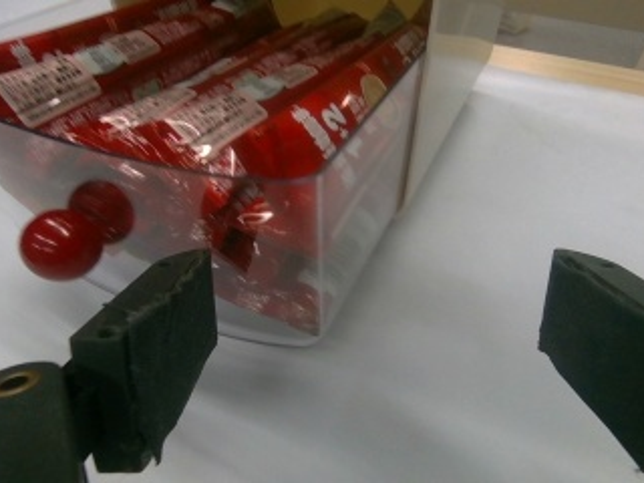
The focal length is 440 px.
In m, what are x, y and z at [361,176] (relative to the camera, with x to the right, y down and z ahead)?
(0.011, -0.018, 0.118)

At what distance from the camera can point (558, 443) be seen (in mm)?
126

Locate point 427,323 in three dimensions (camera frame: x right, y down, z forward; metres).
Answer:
(0.038, 0.029, 0.156)

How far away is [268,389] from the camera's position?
0.141 m

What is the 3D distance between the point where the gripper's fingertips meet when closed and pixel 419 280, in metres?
0.064

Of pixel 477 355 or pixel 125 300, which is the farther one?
pixel 477 355

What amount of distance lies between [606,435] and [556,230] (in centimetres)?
8.9

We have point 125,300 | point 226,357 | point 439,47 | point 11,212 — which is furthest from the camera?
point 11,212

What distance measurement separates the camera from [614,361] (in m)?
0.072

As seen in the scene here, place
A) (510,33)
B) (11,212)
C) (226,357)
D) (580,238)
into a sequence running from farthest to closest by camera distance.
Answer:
(510,33) > (11,212) > (580,238) > (226,357)

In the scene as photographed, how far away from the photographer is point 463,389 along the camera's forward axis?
0.455ft

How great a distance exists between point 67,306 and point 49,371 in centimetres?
11.8

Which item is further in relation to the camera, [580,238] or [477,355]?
[580,238]

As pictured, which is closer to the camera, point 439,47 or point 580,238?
point 439,47

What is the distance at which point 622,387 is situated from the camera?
0.232 feet

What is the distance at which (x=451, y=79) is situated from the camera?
0.167m

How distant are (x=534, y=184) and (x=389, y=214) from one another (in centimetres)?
9.6

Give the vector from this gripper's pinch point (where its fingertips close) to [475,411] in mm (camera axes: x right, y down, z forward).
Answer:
(35, 46, 22)

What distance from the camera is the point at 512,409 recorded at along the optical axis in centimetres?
13.4

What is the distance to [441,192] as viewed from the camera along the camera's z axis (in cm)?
20.7

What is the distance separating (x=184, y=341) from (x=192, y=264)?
0.014 meters

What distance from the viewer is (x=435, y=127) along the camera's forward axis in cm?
17.0

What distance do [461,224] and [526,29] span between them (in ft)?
7.311

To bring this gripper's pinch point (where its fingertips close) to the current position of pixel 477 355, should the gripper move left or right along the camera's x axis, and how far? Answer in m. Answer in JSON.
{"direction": "right", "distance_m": 0.040}

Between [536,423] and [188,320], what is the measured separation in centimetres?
11.1

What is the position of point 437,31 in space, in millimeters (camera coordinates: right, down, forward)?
(33, -59, 121)

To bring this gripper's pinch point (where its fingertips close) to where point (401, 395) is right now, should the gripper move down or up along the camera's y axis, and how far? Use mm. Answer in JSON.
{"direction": "down", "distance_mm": 43}
